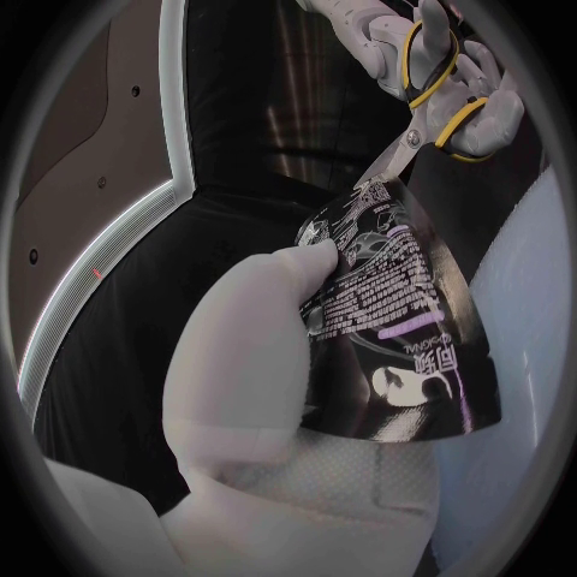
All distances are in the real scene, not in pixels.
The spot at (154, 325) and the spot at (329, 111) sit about 124 centimetres from each other.
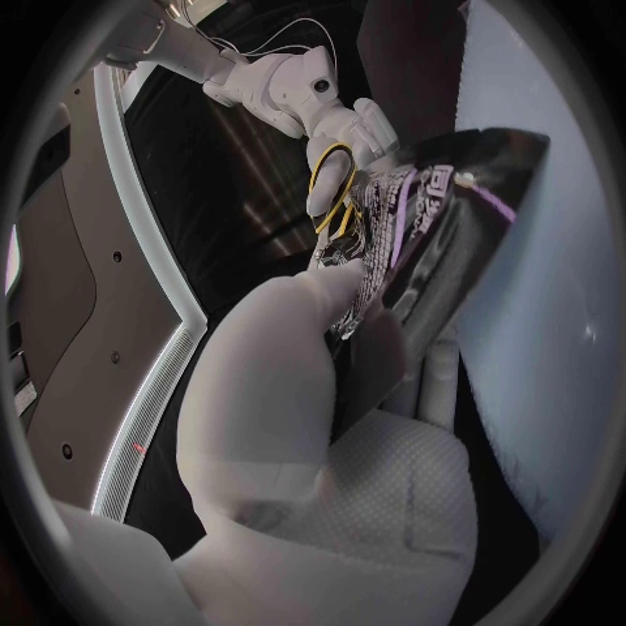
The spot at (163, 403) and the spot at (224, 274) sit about 85 centimetres from each other.
